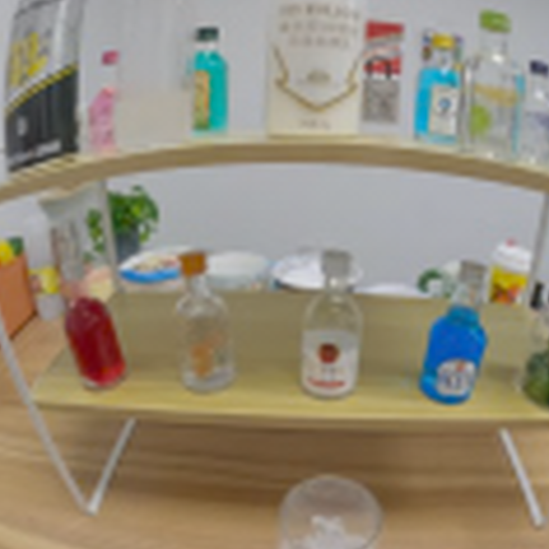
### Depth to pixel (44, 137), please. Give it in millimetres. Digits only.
215

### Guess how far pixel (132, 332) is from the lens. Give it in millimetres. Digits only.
365

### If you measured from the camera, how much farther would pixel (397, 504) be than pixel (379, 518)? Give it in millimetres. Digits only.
145

